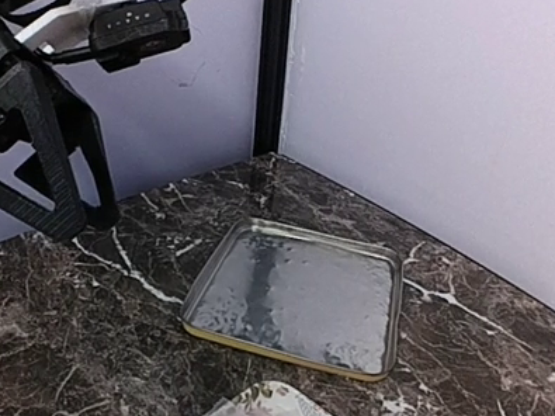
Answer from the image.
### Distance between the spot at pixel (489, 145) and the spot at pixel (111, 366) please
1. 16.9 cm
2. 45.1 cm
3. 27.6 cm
2

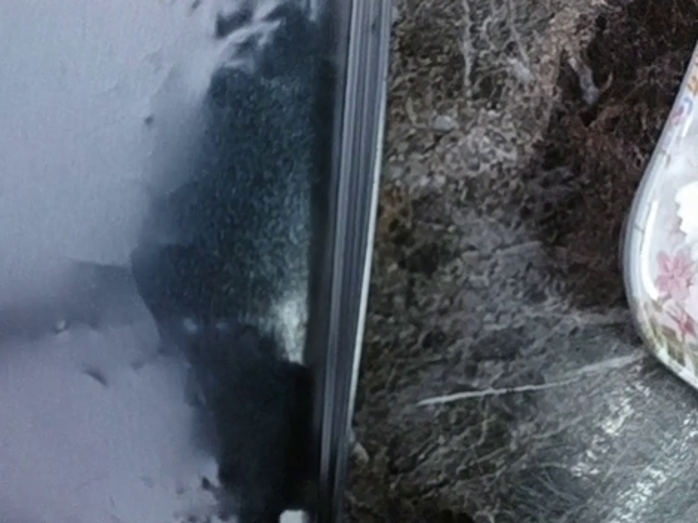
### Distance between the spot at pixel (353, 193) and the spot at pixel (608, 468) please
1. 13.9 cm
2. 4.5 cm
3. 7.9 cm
3

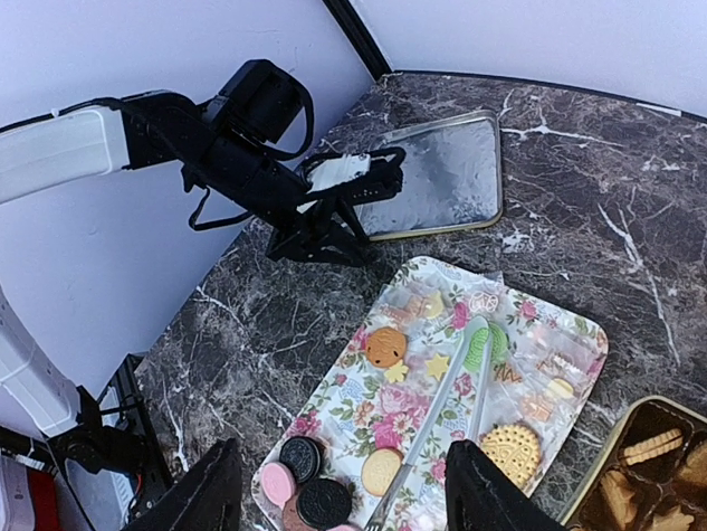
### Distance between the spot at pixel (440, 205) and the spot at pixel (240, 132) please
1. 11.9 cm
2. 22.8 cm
2

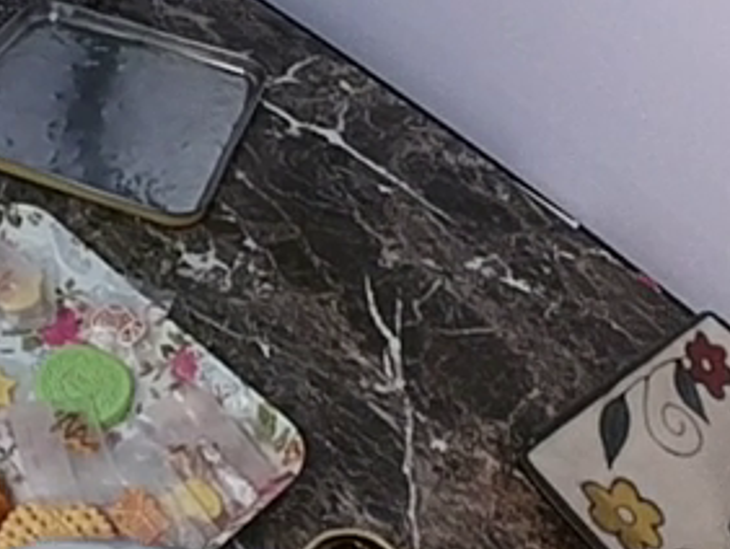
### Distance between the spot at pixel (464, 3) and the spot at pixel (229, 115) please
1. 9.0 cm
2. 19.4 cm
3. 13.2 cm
2

